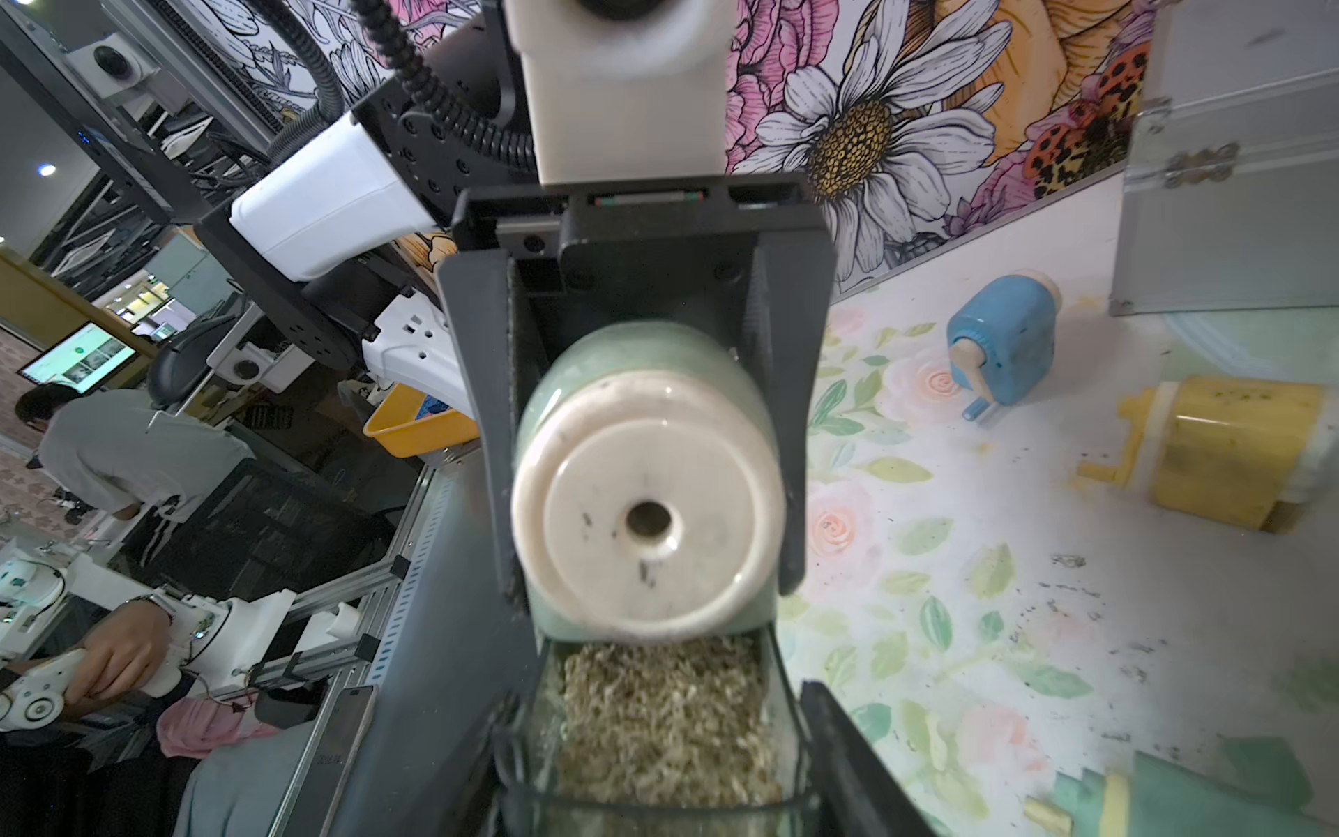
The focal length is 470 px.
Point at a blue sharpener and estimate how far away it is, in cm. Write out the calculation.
Location: (1001, 329)
Edge pixels: (992, 281), (1022, 397)
Size in the image = sqrt((1022 - 992)^2 + (397 - 281)^2) = 120 px
Physical size ≈ 9.3 cm
Depth = focal length * physical size / size in the image = 470 * 9.3 / 120 = 36.4 cm
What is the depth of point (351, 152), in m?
0.23
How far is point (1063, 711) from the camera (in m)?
0.28
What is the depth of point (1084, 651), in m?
0.29
